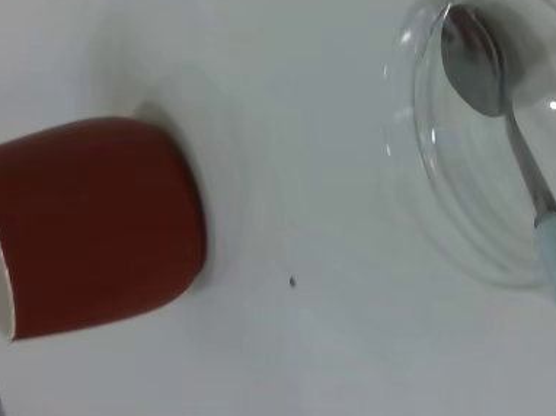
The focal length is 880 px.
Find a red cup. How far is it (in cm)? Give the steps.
Position in the image: (90, 220)
Opposite edges: (55, 126), (109, 321)
Size in pixels = sqrt((109 - 55)^2 + (321 - 126)^2) = 202 px
Real size: about 8.7 cm
Depth = focal length * real size / size in pixels = 880 * 8.7 / 202 = 37.9 cm
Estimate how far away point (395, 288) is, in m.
0.285
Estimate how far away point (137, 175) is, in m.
0.370
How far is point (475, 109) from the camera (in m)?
0.228
